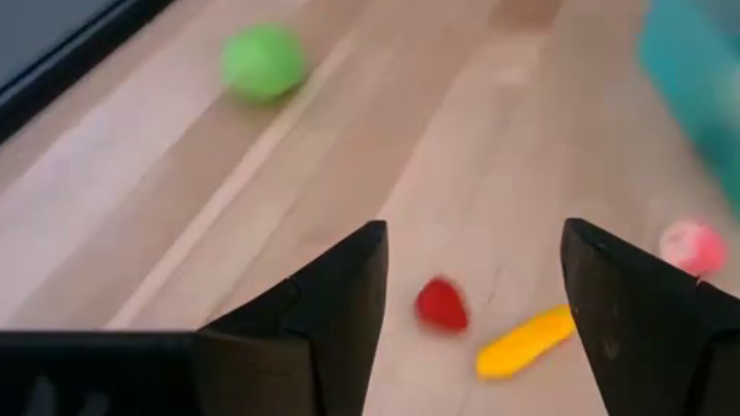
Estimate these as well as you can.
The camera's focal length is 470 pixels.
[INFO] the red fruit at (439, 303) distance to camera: 22 cm
